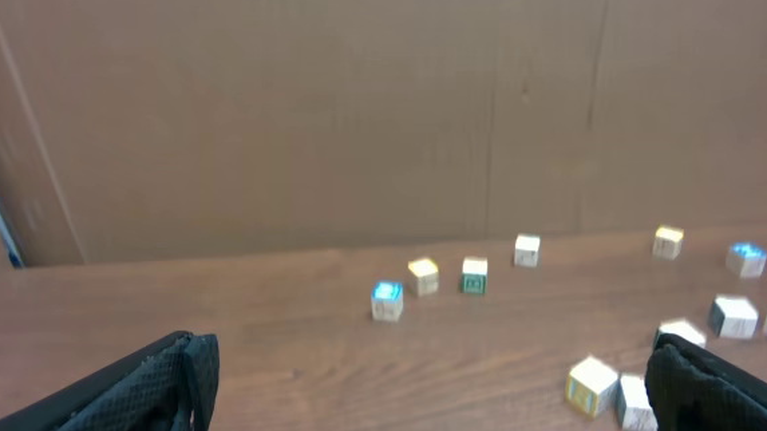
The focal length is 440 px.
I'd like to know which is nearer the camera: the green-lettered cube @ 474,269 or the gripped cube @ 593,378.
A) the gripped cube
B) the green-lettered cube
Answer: A
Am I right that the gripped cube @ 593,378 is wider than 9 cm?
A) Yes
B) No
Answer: B
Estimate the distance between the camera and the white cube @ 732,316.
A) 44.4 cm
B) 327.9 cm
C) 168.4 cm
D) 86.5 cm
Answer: A
